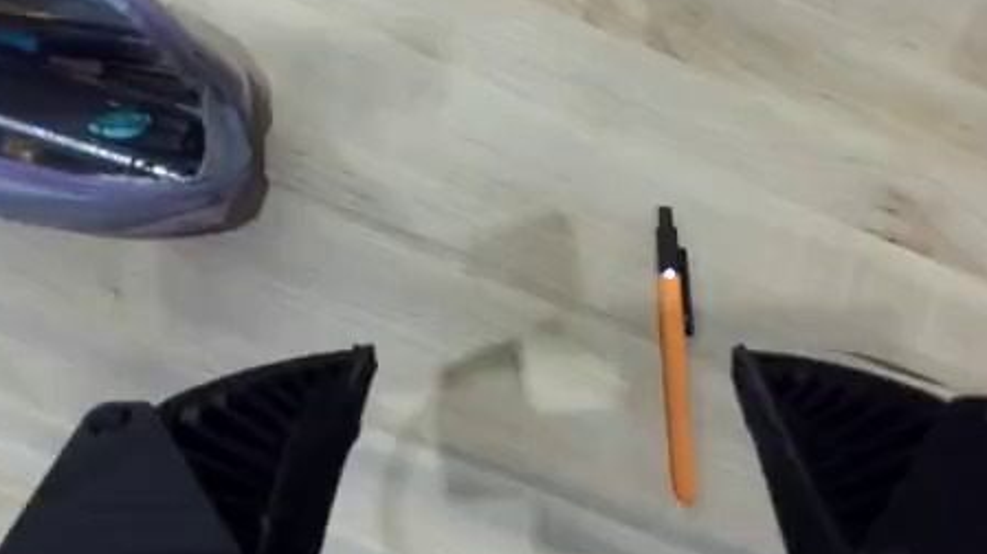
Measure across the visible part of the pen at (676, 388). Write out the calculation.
Actual size ≈ 14.4 cm
Endpoints: (671, 209), (680, 501)
Size in the image = √((680 − 671)² + (501 − 209)²) = 292 px
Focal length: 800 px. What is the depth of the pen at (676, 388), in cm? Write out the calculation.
Distance = focal length × actual size / size in the image = 800 × 14.4 / 292 = 39.5 cm
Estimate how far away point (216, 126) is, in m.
0.325
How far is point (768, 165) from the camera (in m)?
0.403
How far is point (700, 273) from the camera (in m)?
0.401
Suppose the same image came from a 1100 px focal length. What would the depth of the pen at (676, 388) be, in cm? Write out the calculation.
Distance = focal length × actual size / size in the image = 1100 × 14.4 / 292 = 54.2 cm
